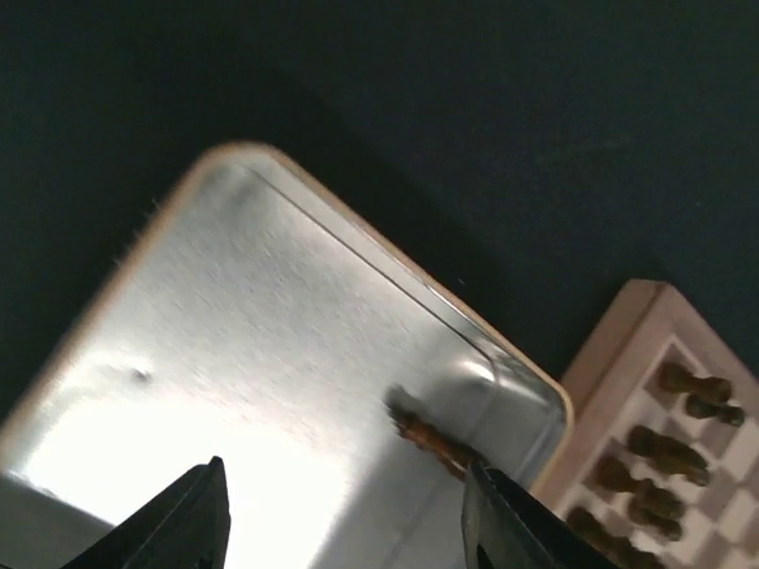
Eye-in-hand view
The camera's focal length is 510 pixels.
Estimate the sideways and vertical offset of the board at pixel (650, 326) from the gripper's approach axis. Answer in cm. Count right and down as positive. (15.7, 4.8)
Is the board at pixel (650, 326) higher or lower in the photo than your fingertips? higher
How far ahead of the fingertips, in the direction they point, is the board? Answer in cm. 16.7
